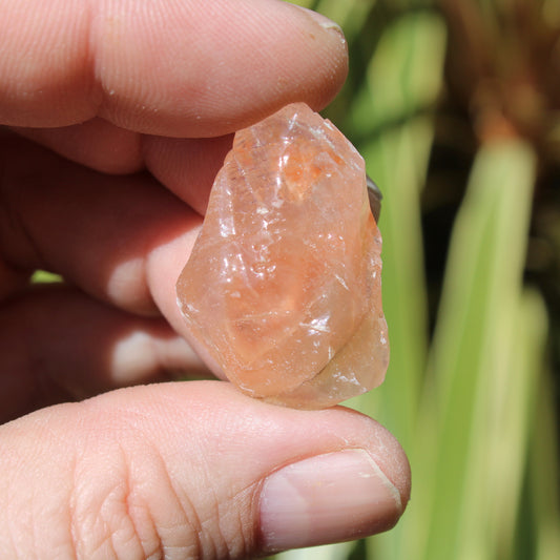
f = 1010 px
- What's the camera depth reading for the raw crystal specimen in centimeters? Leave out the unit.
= 11.4
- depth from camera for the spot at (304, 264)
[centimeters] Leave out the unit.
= 11.4
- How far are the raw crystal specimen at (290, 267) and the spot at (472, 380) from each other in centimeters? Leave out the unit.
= 5.5
